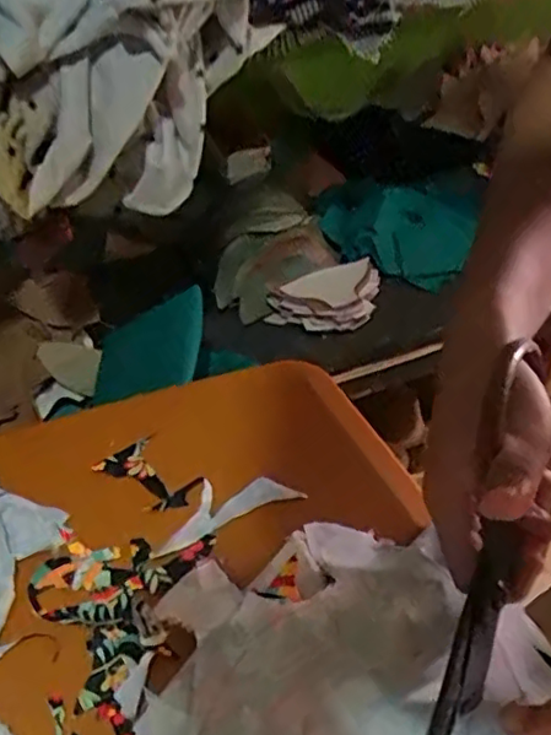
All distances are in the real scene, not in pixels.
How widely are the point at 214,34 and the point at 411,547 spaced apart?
0.341 meters

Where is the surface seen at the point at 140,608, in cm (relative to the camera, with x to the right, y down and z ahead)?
(-7.0, 12.5, 35.1)

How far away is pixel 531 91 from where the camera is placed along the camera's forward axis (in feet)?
1.278

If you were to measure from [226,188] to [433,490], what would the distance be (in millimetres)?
584

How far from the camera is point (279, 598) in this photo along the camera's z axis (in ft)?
1.107

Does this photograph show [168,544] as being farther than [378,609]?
Yes

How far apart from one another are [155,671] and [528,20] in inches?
39.66

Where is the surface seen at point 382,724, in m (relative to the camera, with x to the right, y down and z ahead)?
(0.042, 0.141, 0.264)

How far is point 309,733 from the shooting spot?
10.78 inches

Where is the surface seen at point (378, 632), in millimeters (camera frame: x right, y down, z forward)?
(48, 123, 316)

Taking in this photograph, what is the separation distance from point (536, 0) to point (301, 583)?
96.1cm

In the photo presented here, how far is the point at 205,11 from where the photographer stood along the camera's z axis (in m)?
0.453

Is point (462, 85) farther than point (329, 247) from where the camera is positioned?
Yes

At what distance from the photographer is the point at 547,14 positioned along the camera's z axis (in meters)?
1.017

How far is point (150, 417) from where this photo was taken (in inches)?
17.66

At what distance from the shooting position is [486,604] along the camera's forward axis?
280 millimetres

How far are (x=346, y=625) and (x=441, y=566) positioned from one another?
0.194 feet

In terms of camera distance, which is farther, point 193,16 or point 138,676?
point 193,16

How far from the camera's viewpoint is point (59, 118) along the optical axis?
44.1 cm

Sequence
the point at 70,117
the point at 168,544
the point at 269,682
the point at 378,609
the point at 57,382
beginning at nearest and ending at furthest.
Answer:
the point at 269,682, the point at 378,609, the point at 168,544, the point at 70,117, the point at 57,382

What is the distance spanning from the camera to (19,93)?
0.431 metres

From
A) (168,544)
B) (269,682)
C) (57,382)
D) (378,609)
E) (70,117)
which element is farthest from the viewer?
(57,382)

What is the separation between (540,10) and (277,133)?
43.3 centimetres
